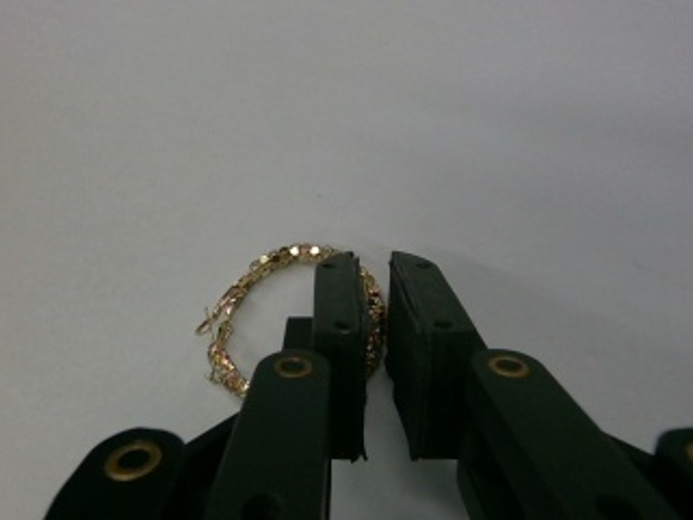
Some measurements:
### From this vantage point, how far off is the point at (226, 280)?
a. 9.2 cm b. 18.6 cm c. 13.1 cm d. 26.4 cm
c

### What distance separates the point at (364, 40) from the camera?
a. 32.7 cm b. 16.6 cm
b

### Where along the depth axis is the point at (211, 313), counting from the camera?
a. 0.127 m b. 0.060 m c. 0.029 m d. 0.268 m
a

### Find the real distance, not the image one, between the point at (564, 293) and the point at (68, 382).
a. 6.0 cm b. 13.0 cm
b

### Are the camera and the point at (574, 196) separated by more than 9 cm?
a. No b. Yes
b

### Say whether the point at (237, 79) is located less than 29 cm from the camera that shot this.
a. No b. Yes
b

